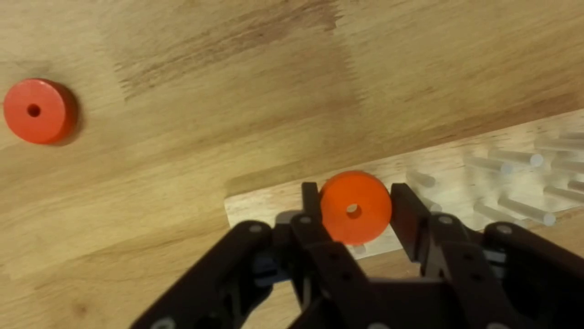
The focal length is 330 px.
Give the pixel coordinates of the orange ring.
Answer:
(370, 205)

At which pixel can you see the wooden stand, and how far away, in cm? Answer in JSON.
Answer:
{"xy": [450, 187], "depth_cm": 19.1}

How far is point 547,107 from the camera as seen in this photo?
0.197 m

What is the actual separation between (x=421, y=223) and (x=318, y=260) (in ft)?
0.186

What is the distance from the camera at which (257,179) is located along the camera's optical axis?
202mm

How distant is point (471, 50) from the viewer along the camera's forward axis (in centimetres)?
19.4

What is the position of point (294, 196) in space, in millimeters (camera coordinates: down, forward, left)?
(18, 193, -1)

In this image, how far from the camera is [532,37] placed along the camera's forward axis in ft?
0.634

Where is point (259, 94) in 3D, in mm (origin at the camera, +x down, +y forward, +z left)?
(-42, 197, 20)

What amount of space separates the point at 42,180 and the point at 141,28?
0.109 m

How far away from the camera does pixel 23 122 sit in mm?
189

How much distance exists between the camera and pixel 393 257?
0.679 feet

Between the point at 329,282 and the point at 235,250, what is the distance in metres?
0.034

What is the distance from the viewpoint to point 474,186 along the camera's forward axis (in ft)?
0.625

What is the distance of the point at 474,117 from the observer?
0.649 feet

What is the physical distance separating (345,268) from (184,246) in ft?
0.465
